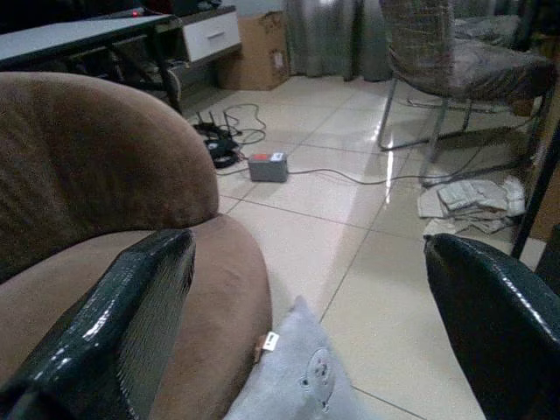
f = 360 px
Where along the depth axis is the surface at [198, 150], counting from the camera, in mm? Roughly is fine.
727
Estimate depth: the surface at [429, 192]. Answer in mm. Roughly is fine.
1348
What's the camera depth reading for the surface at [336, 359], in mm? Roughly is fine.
597
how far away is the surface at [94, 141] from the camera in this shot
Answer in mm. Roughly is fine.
699
